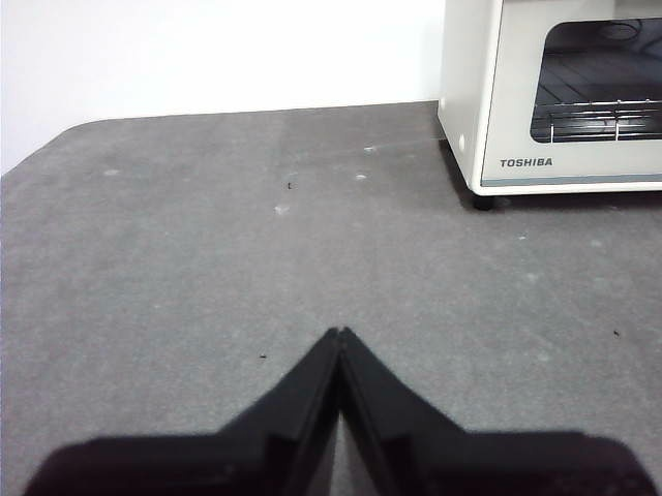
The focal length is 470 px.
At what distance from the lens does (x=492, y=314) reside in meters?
0.311

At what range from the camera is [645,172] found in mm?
383

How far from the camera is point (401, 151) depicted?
21.79 inches

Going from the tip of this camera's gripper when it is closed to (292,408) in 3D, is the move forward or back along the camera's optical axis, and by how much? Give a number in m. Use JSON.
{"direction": "back", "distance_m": 0.036}

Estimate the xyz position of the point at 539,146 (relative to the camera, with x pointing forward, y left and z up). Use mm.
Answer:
(375, -159, 82)

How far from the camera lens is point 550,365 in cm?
27.3

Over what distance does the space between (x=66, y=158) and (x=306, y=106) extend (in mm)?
331

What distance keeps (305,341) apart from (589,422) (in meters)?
0.162

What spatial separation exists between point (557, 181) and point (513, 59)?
11.1 centimetres

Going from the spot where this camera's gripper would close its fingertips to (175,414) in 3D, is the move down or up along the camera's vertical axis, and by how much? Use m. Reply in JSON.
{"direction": "down", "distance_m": 0.061}

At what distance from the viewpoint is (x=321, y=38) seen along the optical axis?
0.657 metres

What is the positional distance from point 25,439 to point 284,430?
0.242 m

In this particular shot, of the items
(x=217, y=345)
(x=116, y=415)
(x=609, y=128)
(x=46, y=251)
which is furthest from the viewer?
(x=46, y=251)

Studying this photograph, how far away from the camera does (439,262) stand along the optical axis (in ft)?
1.192

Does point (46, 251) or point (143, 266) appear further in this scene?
point (46, 251)

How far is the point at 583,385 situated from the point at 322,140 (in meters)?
0.429

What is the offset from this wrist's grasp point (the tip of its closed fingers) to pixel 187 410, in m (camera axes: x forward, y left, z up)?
(0.136, 0.084, -0.060)

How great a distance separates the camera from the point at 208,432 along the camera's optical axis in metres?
0.246

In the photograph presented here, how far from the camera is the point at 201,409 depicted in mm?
260

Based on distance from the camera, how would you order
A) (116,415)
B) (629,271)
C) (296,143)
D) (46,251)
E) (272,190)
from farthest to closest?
(296,143), (272,190), (46,251), (629,271), (116,415)

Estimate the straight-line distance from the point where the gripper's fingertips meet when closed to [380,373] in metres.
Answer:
0.023

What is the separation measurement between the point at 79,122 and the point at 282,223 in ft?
1.577

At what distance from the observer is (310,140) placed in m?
0.599

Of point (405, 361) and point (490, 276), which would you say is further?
point (490, 276)

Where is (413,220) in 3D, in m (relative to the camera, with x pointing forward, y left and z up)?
(0.418, -0.066, 0.025)

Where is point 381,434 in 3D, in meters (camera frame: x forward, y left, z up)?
(0.077, -0.007, -0.030)

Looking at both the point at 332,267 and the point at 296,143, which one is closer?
the point at 332,267
